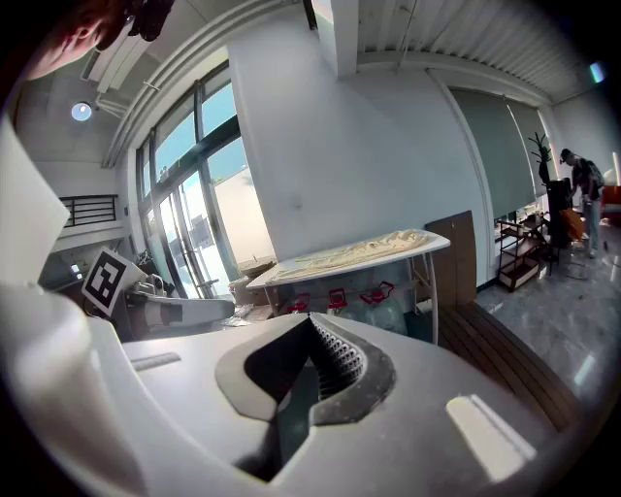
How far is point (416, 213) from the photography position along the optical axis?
1.165 m

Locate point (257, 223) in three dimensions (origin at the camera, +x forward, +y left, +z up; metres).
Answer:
(1.806, 0.685, 0.272)

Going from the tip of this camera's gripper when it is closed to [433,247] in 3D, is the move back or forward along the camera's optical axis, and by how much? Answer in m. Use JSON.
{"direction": "forward", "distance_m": 0.428}

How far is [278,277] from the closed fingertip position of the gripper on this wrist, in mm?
788

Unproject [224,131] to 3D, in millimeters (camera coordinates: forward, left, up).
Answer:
(1579, 1216, 1595)

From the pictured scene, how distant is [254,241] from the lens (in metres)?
1.854

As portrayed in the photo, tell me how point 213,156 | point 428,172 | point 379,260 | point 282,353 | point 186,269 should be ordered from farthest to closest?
point 186,269 → point 213,156 → point 428,172 → point 379,260 → point 282,353

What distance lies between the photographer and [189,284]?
225.7 centimetres

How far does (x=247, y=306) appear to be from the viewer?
1.179 meters

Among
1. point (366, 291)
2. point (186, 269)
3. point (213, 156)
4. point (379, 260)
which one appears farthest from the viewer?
point (186, 269)

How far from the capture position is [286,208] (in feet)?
4.513

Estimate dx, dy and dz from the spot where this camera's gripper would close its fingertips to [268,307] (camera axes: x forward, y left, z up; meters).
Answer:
(0.990, 0.336, -0.445)

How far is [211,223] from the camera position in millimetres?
1858

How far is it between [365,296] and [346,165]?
42.92 inches

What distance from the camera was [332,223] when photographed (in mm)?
1324

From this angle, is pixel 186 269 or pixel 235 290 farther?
pixel 186 269

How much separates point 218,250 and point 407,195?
94.41 inches

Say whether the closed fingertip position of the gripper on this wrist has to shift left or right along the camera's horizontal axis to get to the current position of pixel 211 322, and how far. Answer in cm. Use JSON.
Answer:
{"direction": "left", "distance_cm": 10.8}

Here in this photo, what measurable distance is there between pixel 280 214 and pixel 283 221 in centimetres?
8.1

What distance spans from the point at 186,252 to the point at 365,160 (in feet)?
9.685

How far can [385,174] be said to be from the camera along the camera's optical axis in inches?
45.53

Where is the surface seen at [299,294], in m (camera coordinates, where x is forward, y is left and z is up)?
(1.122, 0.094, -0.392)

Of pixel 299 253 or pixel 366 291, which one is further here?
pixel 299 253

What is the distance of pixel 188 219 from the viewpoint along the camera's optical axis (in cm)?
200.4

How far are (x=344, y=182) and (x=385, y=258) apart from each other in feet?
2.849

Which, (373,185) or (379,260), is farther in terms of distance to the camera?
(373,185)

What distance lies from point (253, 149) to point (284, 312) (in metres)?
1.589
